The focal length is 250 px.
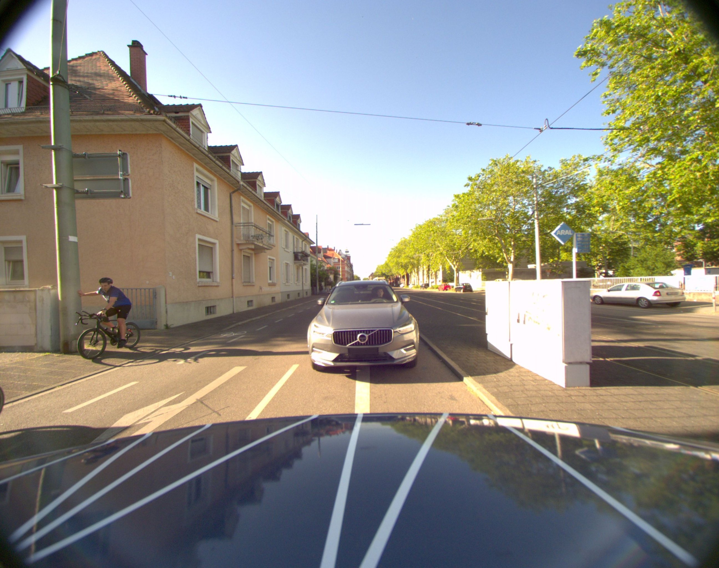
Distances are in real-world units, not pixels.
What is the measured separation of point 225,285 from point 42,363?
26.2 feet

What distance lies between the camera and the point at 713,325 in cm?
818

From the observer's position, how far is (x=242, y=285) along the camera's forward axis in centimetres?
1520

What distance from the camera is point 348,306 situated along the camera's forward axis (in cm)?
636

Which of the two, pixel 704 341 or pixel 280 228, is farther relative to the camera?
pixel 280 228

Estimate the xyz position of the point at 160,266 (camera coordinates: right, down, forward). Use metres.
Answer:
(-7.35, -0.73, 9.25)

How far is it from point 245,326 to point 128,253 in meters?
4.92

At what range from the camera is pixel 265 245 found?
61.5 ft

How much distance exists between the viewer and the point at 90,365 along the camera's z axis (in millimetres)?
5517

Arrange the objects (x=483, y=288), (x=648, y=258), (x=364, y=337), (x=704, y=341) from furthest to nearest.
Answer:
(x=483, y=288)
(x=648, y=258)
(x=704, y=341)
(x=364, y=337)

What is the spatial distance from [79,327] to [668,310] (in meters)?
23.5

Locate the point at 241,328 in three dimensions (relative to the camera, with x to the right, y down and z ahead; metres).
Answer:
(-5.05, 1.76, 10.68)

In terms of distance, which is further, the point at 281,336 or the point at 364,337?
the point at 281,336

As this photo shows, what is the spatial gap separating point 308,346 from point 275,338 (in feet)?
15.9

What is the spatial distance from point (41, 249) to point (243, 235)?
8.14 m

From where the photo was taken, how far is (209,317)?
1183 centimetres

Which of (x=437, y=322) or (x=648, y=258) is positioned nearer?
(x=437, y=322)

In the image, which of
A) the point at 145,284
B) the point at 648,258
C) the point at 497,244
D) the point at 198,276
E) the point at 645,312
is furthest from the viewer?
the point at 497,244

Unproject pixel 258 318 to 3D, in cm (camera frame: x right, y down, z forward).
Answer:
(-529, 162, 1303)

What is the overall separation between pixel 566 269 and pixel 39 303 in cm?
5693

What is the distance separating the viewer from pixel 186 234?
10.5 metres

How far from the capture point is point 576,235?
77.7 ft

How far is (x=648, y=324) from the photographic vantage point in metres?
8.15
